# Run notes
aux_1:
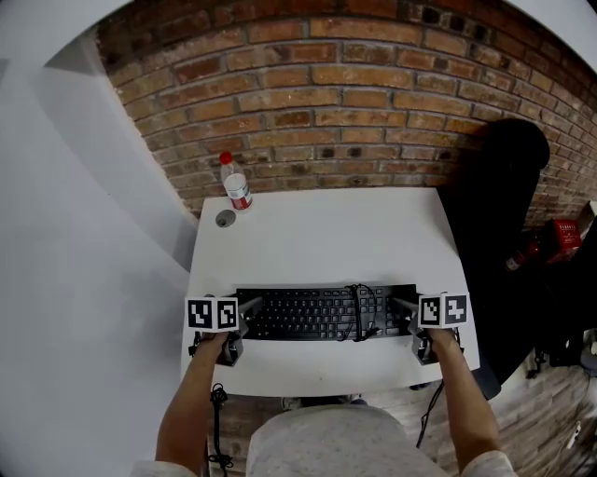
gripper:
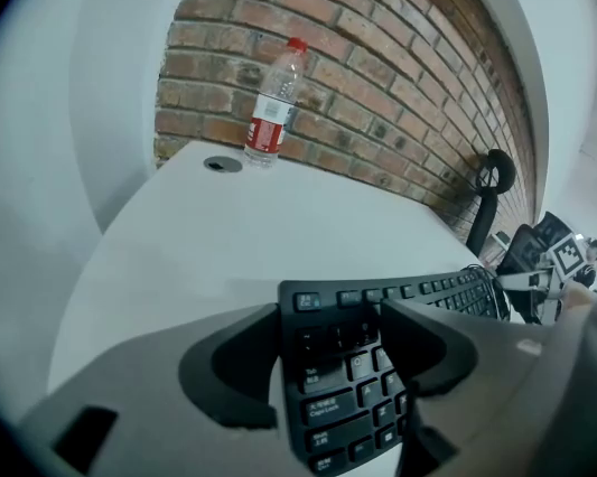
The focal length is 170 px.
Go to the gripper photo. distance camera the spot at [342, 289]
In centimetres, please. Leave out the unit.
11.0
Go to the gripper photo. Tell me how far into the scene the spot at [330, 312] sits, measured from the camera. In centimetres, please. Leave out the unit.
10.4
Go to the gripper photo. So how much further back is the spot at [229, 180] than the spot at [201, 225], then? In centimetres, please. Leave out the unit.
7.2
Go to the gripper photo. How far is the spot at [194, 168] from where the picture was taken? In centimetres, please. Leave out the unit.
24.0
